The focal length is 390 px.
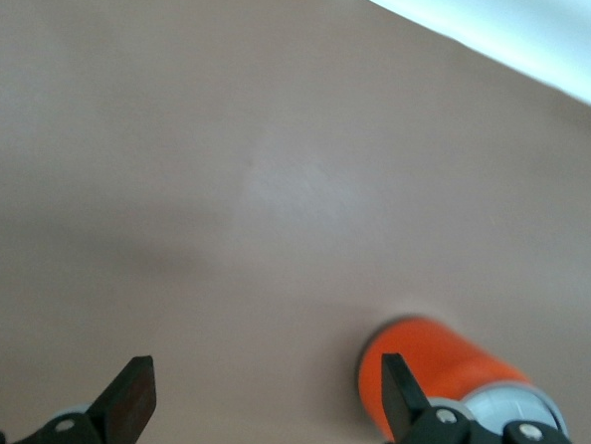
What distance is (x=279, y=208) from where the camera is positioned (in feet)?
1.788

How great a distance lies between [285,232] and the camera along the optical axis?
55.0cm

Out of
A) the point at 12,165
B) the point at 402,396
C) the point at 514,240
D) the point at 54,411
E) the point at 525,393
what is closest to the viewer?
the point at 402,396

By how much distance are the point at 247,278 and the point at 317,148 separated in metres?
0.209

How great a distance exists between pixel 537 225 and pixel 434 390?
359 mm

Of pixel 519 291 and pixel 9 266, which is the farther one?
pixel 519 291

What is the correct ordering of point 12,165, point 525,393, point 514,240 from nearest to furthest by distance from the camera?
point 525,393, point 12,165, point 514,240

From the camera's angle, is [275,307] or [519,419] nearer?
[519,419]

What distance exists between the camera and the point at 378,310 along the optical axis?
0.586 m

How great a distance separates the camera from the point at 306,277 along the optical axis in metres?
0.562

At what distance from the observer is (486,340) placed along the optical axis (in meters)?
0.625

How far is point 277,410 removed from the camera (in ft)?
1.873

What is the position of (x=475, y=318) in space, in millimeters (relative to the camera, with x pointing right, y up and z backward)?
(289, -154, -617)

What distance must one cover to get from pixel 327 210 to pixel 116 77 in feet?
1.086

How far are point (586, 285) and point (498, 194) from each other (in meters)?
0.233

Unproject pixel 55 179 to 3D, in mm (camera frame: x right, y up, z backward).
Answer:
(-307, 54, -486)

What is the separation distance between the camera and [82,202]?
0.495m

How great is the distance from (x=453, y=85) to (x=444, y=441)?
0.582m

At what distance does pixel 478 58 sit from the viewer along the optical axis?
57.8 centimetres

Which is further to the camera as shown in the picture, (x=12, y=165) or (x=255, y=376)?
(x=255, y=376)

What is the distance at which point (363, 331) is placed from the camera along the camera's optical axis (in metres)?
0.585

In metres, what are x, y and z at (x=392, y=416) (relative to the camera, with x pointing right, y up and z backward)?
(0.034, -0.068, -0.135)

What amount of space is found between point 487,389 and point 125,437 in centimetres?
39.5
